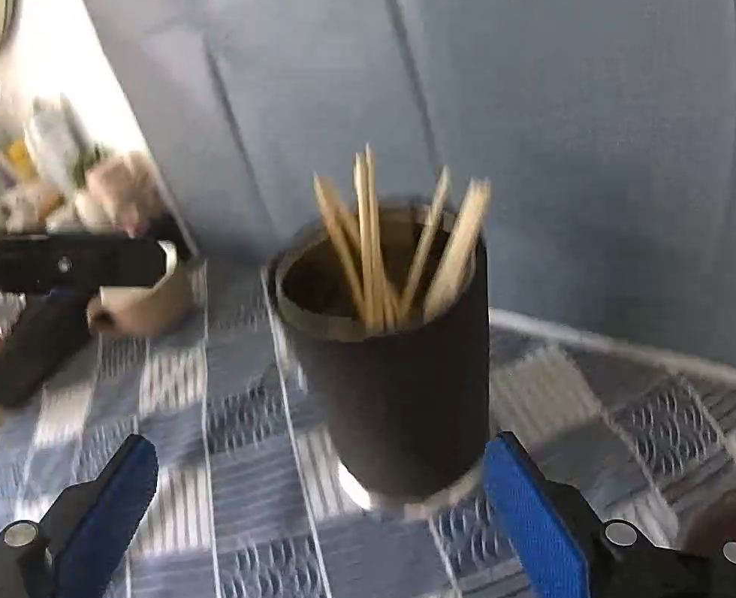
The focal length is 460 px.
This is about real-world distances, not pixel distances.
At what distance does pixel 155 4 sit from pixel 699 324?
1.703 feet

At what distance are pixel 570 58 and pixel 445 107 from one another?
0.297 ft

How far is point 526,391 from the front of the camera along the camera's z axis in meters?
0.325

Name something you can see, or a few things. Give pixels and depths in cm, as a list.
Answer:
- dark cylindrical holder [391,388]: 19.8 cm
- tan mug [143,305]: 43.4 cm

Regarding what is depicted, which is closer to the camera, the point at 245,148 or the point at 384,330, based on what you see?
the point at 384,330

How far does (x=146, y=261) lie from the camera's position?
15.3 centimetres

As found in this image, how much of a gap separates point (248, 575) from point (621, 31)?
0.387 meters

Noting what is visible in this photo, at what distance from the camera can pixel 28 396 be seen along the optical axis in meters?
0.426

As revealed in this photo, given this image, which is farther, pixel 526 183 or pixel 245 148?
pixel 245 148

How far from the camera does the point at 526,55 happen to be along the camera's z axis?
0.227 m

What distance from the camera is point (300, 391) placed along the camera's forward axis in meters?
0.370

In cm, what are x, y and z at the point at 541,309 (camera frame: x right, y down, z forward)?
(13.8, 0.8, 34.7)

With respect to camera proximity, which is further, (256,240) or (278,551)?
(256,240)

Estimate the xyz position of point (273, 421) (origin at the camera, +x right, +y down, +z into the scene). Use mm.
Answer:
(-73, 97, 351)

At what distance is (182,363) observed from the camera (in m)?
0.428

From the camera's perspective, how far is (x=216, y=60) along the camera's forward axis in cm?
34.9

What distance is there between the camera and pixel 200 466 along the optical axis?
1.077 ft

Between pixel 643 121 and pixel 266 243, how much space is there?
15.17 inches
